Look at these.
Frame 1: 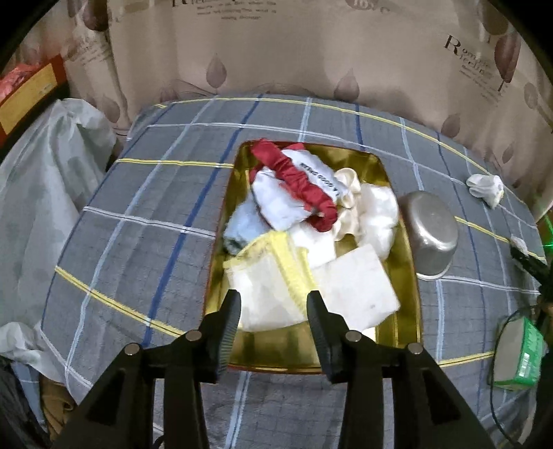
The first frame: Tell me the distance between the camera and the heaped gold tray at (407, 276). That's 16.6 centimeters.
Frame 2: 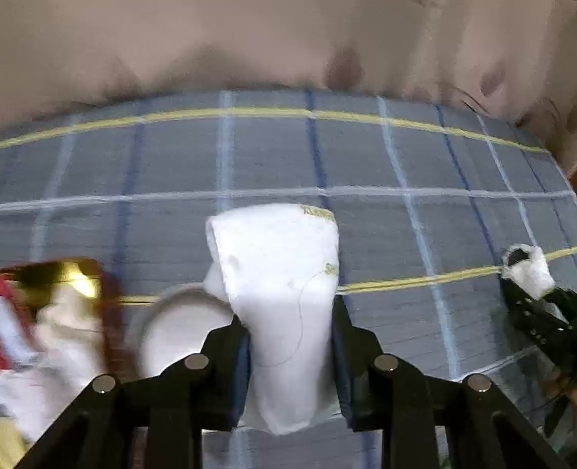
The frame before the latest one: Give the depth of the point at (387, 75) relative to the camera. Depth: 28.6 centimeters.
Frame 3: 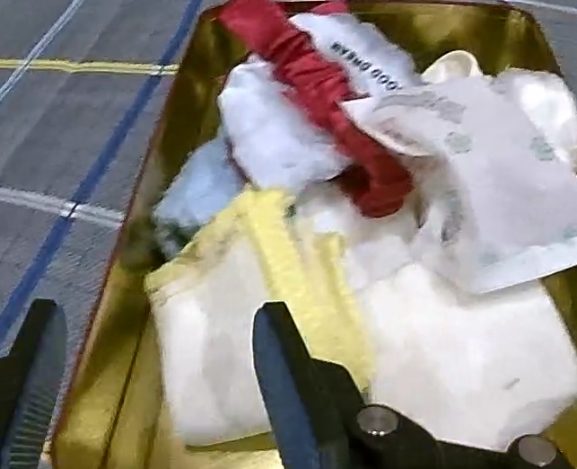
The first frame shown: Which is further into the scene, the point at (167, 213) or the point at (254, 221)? The point at (167, 213), I'd say.
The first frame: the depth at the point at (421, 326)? The depth is 13.4 centimeters.
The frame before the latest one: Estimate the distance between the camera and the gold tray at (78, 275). The camera is 21.8 centimeters from the gold tray at (78, 275).
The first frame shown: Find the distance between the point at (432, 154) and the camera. Maybe 32.7 centimeters.
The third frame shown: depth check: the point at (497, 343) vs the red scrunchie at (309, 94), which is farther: The red scrunchie at (309, 94) is deeper.
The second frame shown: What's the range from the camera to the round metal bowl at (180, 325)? The camera is 20.6 centimeters from the round metal bowl at (180, 325).
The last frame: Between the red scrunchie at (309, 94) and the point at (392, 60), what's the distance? About 3.9 centimeters apart.
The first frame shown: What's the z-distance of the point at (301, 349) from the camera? Depth: 17.3 centimeters.
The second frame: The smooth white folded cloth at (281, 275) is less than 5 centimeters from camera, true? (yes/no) No
